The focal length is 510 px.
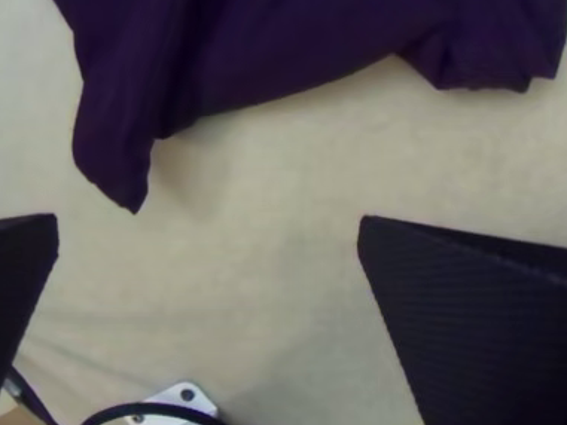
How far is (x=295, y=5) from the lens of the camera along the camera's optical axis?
194 millimetres

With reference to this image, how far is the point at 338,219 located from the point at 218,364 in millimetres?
104

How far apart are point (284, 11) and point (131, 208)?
10.5 centimetres

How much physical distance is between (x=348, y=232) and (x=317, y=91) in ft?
0.226

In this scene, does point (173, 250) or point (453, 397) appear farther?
point (173, 250)

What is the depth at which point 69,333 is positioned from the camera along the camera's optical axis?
27.7cm

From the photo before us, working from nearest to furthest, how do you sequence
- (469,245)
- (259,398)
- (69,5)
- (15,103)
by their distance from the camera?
(469,245) < (69,5) < (15,103) < (259,398)

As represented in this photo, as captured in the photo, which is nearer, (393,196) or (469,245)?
(469,245)

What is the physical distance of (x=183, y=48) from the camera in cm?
19.9

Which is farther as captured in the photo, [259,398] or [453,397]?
[259,398]

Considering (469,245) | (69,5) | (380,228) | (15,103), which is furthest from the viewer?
(15,103)

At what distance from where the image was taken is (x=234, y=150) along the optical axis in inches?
9.47

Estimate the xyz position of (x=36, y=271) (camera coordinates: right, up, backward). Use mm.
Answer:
(-49, -14, -96)

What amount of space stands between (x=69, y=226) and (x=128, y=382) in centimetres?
9.9

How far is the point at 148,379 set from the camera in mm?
279

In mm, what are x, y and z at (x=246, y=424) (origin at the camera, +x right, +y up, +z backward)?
(-18, -125, -281)

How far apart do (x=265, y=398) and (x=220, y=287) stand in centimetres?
7.3

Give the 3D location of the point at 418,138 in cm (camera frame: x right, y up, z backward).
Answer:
(6.4, 3.2, -23.2)

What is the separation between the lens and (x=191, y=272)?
0.259m

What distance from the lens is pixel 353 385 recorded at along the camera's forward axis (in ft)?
0.879

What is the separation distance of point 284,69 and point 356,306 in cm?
12.4

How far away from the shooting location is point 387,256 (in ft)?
0.347

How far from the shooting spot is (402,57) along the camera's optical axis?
0.209 m
